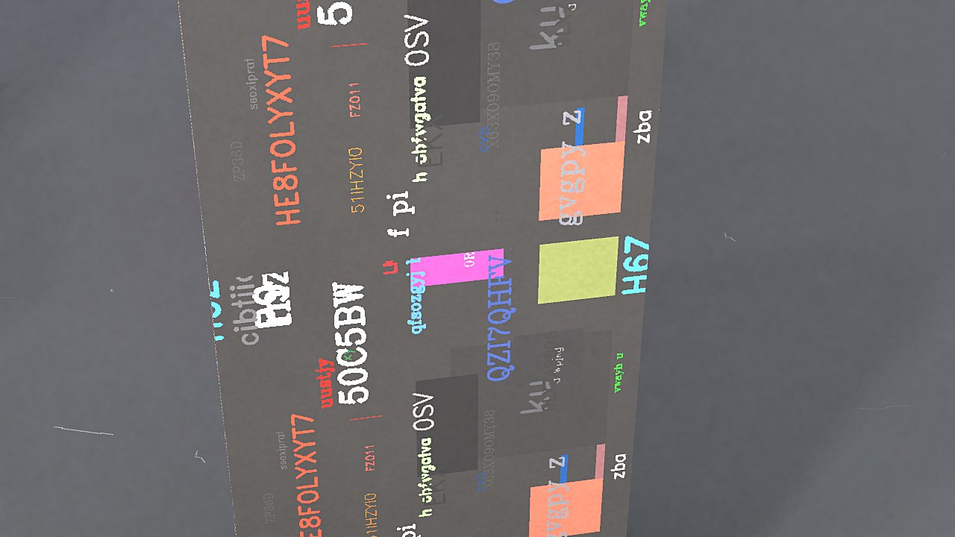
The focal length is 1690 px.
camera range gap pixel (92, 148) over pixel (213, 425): 11 cm
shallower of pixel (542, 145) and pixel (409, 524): pixel (542, 145)
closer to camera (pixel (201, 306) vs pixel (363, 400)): pixel (363, 400)
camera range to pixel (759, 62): 58 cm
